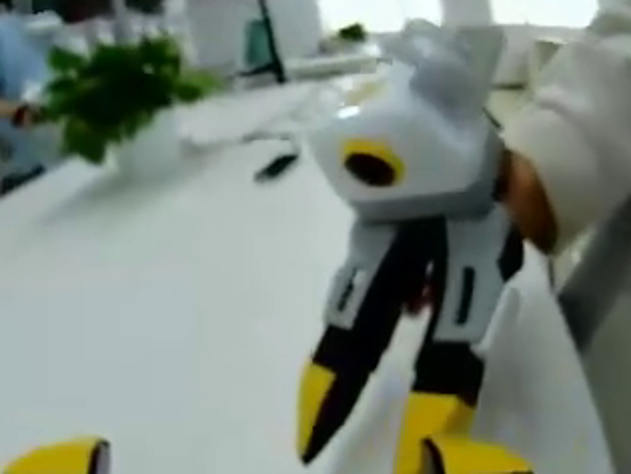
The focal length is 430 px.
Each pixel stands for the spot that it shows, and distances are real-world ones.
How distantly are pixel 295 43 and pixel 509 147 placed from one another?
508.4 cm

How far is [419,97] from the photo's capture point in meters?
0.158

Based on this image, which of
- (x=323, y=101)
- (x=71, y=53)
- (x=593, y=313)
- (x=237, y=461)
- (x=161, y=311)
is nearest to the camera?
(x=237, y=461)

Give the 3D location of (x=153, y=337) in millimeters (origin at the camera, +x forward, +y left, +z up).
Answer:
(328, 133, -83)

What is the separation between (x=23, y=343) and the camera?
13.22 inches

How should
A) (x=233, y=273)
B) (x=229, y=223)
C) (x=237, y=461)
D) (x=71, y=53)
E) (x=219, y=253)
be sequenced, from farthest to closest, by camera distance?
(x=71, y=53) > (x=229, y=223) > (x=219, y=253) > (x=233, y=273) > (x=237, y=461)

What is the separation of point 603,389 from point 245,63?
6.825 feet

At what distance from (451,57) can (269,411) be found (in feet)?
0.710

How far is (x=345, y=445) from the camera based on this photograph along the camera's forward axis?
0.216m

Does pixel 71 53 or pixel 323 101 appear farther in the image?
pixel 323 101

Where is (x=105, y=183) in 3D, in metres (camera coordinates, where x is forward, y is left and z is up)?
(0.844, 0.455, 0.121)

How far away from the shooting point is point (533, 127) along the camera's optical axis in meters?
0.228

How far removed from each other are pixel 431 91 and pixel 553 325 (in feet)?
0.689

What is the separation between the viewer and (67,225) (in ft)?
2.086

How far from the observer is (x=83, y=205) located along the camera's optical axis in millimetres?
720

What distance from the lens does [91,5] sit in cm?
272.1

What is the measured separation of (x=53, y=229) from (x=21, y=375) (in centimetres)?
41.0

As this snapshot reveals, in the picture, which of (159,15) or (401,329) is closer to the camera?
(401,329)

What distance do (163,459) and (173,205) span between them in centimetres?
46.1

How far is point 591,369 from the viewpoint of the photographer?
0.265m

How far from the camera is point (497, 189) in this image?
187 millimetres

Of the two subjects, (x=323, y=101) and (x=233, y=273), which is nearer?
(x=233, y=273)

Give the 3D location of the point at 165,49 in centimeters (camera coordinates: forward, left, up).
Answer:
(70.3, 27.0, 35.4)
